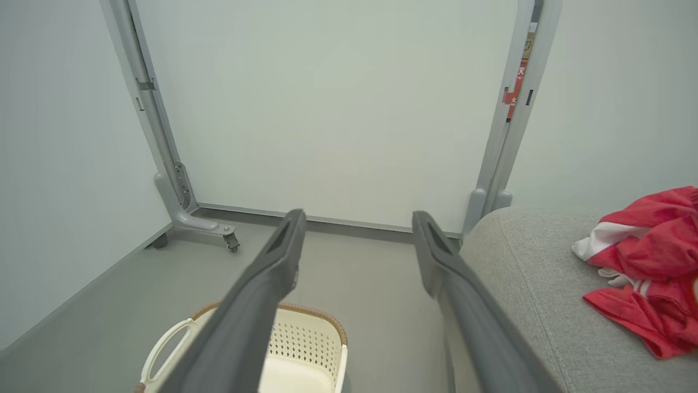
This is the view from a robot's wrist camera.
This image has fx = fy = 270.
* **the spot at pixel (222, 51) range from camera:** 702 millimetres
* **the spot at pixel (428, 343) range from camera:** 590 millimetres
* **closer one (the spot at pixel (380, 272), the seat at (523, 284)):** The seat at (523, 284)
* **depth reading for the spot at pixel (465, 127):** 669 millimetres
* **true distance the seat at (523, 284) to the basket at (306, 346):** 405 millimetres
